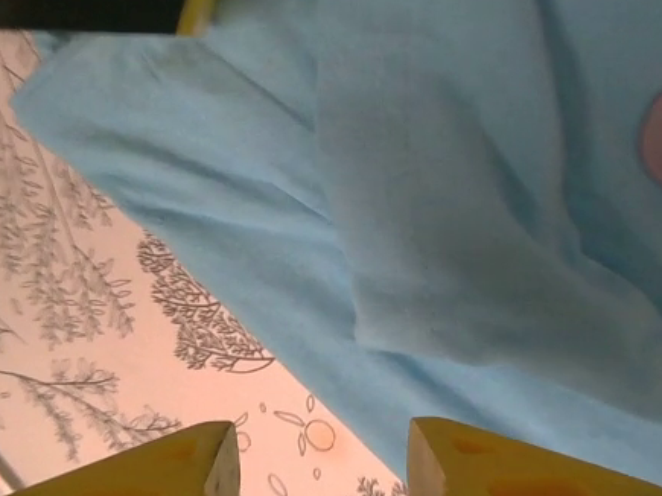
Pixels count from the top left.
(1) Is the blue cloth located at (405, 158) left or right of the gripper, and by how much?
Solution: Right: 20 mm.
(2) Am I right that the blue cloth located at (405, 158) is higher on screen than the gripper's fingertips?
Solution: Yes.
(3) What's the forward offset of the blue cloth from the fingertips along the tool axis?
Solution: 60 mm.
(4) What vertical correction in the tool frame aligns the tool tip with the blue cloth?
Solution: Up: 27 mm.
